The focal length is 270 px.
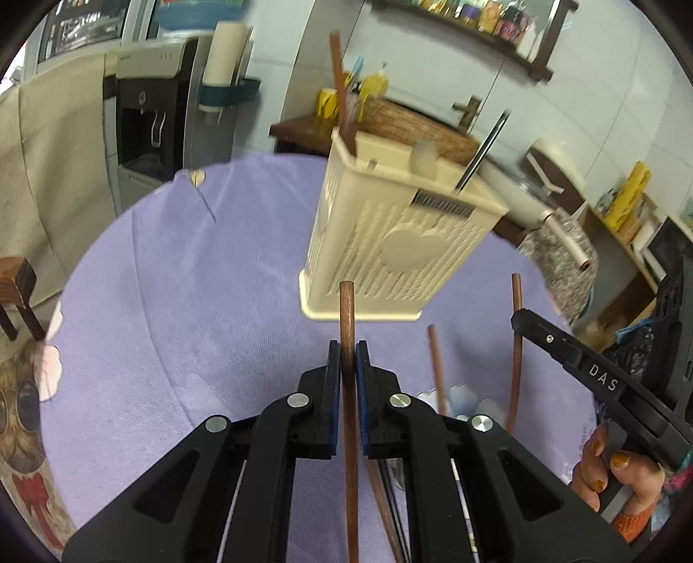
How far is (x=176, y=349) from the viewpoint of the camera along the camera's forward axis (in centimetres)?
18.3

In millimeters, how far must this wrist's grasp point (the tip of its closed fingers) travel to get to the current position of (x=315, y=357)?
102

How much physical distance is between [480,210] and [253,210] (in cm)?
27.3

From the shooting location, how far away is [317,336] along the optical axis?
23.8 cm

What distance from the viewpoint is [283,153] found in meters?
0.762

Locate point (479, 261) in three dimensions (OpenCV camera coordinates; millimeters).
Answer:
(228, -31, 419)

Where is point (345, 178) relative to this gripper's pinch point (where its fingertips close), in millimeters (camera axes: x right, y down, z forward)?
(-1, -95, 21)

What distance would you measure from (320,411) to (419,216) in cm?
14.5

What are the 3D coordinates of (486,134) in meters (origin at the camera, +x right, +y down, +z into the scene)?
(0.575, -0.598, 0.870)

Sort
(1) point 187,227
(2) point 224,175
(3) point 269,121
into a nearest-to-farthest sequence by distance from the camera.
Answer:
(1) point 187,227
(2) point 224,175
(3) point 269,121

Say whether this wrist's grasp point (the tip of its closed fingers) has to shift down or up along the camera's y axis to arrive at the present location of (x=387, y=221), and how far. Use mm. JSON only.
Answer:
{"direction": "up", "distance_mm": 75}

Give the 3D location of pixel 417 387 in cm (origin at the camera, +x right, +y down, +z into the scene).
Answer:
(6.7, 10.1, 23.0)

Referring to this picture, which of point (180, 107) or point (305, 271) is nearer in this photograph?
point (305, 271)

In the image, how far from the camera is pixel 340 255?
196mm

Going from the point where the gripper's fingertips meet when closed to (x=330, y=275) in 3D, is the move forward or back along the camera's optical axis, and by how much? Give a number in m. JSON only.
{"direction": "forward", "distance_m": 0.082}

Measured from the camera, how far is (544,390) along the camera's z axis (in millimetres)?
255

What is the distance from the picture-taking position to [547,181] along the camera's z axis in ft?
1.949

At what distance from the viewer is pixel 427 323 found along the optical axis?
0.290m

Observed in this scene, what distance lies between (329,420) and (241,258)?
0.773 feet

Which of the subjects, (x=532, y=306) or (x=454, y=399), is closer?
(x=454, y=399)

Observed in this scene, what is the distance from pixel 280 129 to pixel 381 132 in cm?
28.2

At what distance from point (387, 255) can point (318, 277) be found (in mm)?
60

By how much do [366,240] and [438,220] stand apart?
0.180ft

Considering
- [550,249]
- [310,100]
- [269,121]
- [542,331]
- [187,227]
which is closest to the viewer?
[542,331]

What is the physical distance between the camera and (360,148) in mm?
198

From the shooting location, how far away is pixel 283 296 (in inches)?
10.05

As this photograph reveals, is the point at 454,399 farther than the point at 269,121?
No
